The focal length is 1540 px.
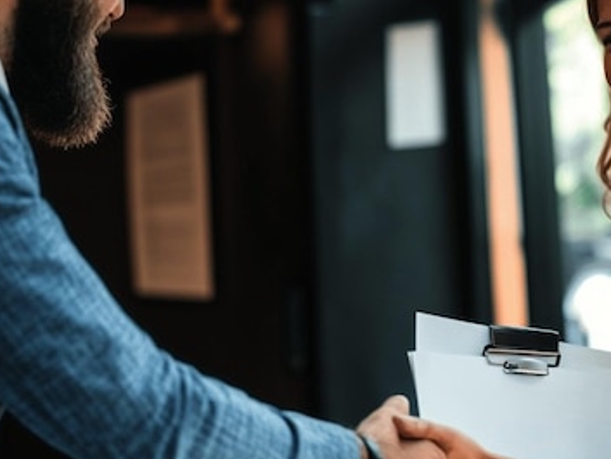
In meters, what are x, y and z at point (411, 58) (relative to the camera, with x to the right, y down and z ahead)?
(0.27, -0.44, 3.92)

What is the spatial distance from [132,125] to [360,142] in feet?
3.54

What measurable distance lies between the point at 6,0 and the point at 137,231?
3.06 m

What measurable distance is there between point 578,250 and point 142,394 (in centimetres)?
224

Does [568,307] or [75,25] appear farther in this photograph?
[568,307]

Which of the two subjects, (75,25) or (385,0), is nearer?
(75,25)

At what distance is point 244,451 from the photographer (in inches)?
60.5

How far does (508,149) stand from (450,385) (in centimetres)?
211

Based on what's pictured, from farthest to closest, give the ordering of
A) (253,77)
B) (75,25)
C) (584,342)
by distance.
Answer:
1. (253,77)
2. (584,342)
3. (75,25)

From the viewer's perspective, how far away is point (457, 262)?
12.8 ft

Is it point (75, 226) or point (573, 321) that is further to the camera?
point (75, 226)

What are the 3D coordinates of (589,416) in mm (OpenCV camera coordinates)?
(346, 228, 1865)

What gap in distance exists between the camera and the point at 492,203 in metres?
3.87

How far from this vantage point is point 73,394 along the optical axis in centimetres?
147

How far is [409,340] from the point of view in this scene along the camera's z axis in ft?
12.7

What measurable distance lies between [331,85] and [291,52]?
151mm

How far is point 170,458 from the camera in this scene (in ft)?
4.90

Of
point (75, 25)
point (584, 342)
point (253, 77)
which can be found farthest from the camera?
point (253, 77)

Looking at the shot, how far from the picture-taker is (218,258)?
434cm

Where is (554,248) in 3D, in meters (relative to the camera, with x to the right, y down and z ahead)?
(0.60, 0.05, 3.72)

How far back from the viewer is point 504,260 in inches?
151

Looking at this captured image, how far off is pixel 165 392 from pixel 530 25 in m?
2.46

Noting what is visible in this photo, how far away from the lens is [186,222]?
442 centimetres
